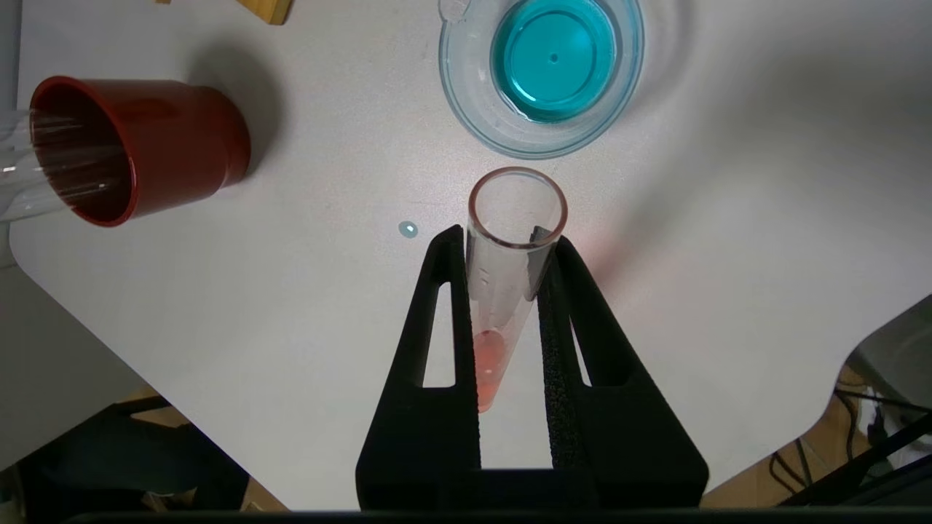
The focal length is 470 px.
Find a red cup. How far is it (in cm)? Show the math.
Location: (172, 122)
Opposite edges: (137, 216), (142, 80)
Span in pixels = √((142 - 137)² + (216 - 80)²) = 136 px
Physical span ≈ 7.9 cm
Depth = focal length × physical span / span in pixels = 470 × 7.9 / 136 = 27.3 cm
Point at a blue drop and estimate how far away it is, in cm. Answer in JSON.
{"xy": [405, 228], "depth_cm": 30.4}
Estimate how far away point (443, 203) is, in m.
0.289
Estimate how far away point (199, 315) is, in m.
0.412
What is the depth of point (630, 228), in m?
0.252
